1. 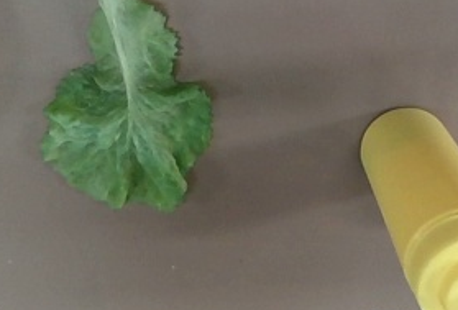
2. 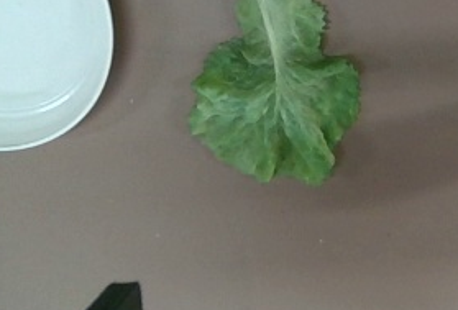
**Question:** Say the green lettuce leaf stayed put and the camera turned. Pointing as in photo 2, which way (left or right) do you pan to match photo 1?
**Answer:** right

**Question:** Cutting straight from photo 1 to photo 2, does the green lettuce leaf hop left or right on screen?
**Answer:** right

